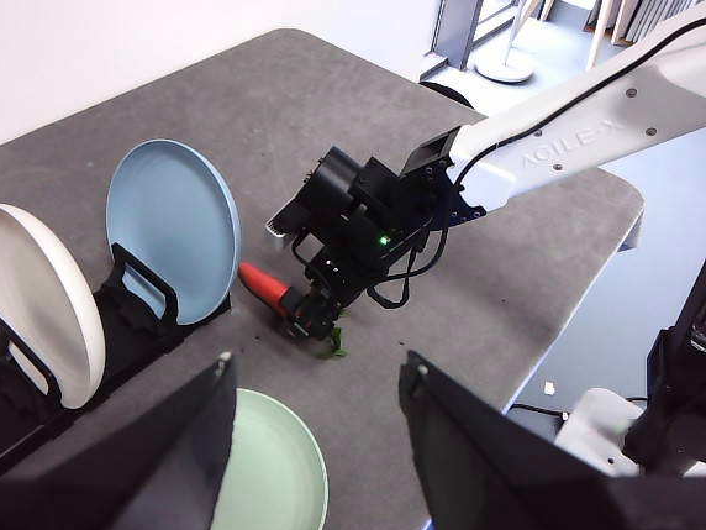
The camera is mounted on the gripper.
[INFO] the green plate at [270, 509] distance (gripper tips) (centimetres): 42
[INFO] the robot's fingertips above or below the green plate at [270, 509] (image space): above
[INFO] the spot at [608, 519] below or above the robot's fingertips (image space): below
